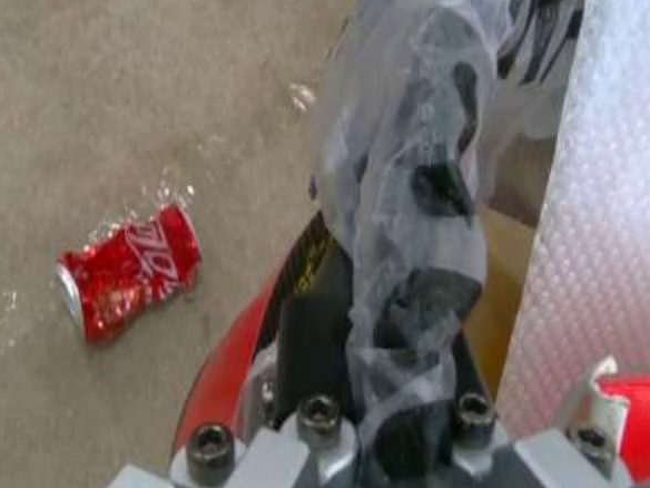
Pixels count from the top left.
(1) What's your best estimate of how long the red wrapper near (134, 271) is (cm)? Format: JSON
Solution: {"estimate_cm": 12.1}
